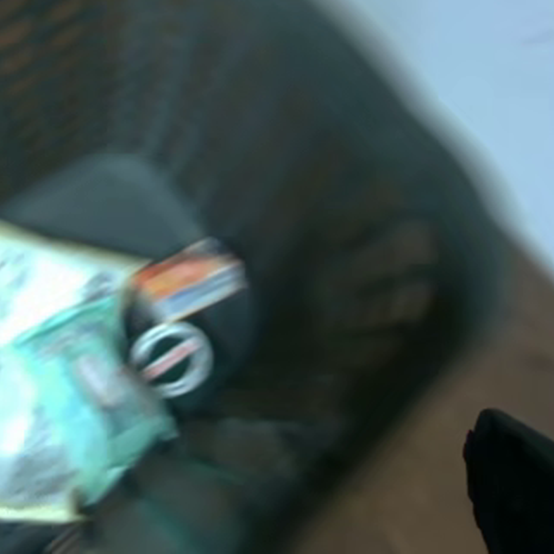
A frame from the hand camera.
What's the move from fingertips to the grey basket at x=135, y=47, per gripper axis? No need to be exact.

Left: 6 cm / up: 2 cm / forward: 34 cm

